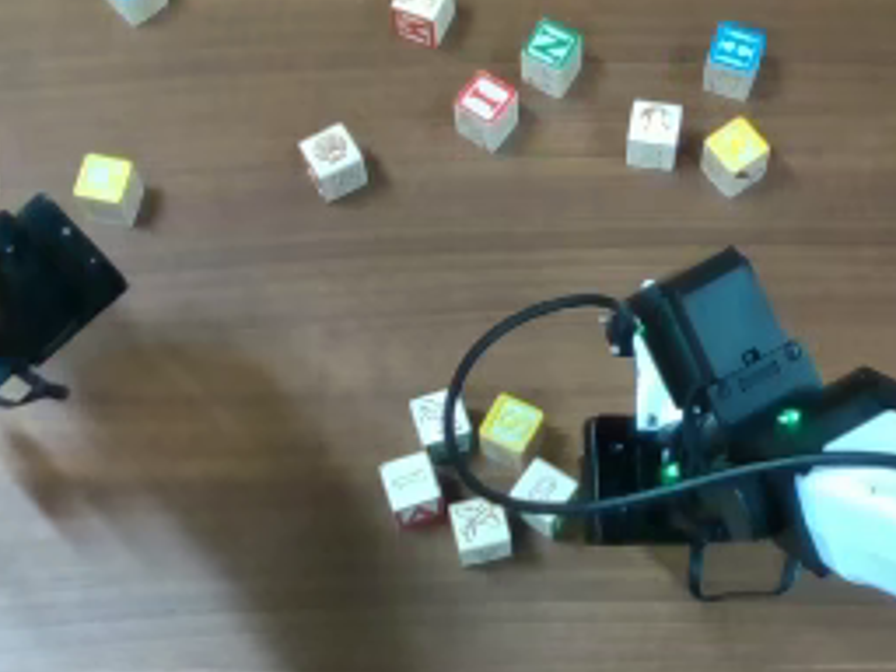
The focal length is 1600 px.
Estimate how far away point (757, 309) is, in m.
0.707
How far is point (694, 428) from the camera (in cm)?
77.9
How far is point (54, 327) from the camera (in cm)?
84.0
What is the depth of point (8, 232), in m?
0.836
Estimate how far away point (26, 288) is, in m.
0.838
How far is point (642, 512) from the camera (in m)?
0.820
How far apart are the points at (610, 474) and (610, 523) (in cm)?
2.5
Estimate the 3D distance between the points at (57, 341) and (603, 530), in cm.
30.7
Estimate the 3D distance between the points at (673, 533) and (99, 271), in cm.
34.0
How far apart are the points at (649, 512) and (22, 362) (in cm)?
33.8
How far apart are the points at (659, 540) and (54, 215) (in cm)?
37.2
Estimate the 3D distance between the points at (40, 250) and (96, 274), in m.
0.034
